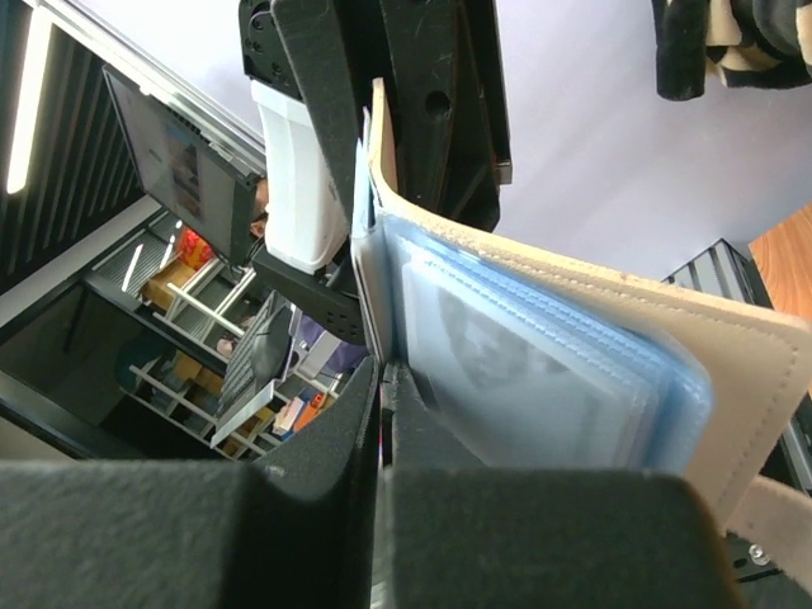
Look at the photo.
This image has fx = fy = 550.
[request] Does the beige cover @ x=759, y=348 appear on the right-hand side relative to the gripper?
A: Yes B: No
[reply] A
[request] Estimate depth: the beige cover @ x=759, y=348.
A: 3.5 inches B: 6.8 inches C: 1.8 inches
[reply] A
